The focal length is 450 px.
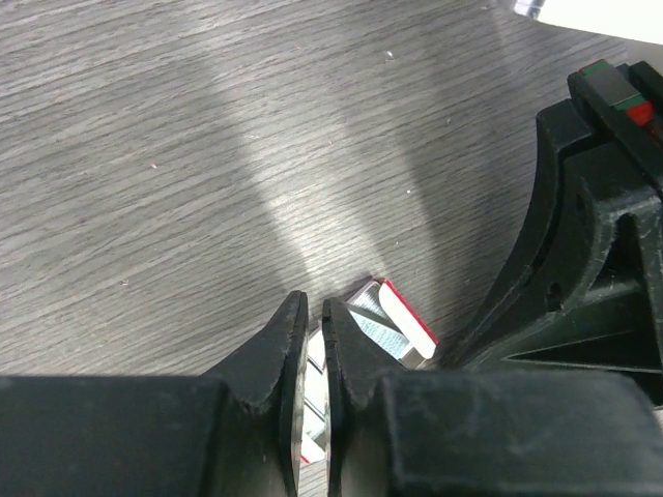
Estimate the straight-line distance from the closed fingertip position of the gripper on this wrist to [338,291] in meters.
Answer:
0.032

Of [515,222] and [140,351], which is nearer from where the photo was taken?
[140,351]

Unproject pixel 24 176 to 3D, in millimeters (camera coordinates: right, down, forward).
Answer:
(-100, -23, 141)

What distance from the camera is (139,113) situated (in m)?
0.148

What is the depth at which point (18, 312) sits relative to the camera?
0.147 m

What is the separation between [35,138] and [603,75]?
0.173 metres

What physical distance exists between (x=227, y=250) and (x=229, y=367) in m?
0.085

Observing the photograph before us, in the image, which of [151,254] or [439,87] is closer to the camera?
[151,254]

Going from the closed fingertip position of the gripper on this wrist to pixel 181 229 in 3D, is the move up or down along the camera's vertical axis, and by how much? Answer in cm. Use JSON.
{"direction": "up", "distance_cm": 2.6}

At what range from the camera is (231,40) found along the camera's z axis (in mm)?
153

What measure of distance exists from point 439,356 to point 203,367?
0.332ft

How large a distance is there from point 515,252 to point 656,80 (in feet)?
0.217

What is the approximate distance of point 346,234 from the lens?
0.579 feet

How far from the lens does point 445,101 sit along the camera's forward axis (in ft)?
0.588

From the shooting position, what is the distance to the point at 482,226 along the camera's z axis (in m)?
0.194

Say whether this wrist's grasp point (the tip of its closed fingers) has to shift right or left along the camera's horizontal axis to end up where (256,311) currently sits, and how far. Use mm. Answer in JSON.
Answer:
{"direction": "left", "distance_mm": 22}

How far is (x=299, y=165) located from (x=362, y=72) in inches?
1.64

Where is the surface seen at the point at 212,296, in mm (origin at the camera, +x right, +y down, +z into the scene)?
(-44, 18, 166)

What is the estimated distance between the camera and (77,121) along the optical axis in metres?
0.143

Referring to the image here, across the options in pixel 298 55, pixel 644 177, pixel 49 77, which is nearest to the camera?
pixel 644 177

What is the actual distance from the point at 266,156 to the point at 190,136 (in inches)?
1.08

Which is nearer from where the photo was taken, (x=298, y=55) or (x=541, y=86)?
(x=298, y=55)

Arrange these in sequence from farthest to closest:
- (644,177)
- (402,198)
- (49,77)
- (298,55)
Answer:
(402,198)
(298,55)
(49,77)
(644,177)

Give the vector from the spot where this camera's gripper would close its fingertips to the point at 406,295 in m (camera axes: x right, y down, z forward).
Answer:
(0.038, 0.001, 0.040)

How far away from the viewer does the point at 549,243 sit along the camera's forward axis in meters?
0.142

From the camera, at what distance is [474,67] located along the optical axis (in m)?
0.180

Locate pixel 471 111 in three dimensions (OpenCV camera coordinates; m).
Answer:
(0.057, -0.056, 0.183)
